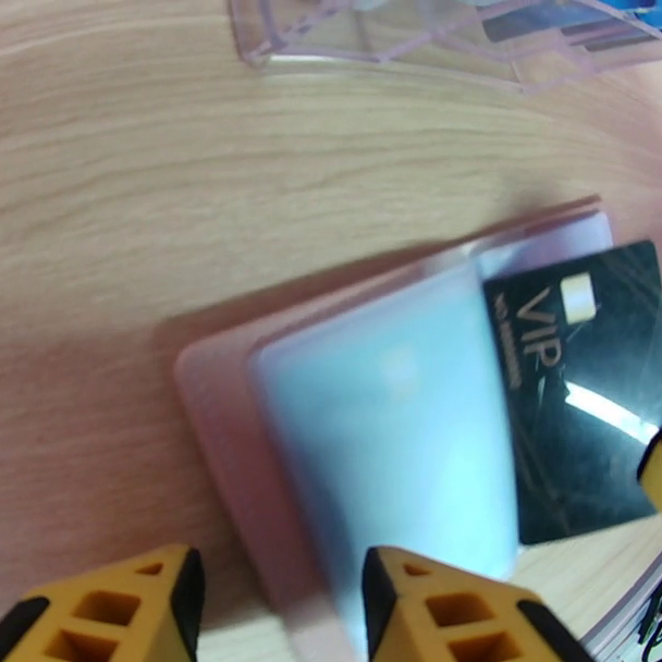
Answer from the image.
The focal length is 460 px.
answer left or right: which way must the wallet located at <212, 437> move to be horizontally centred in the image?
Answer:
right
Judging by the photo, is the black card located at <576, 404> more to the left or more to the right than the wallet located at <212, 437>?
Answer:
right
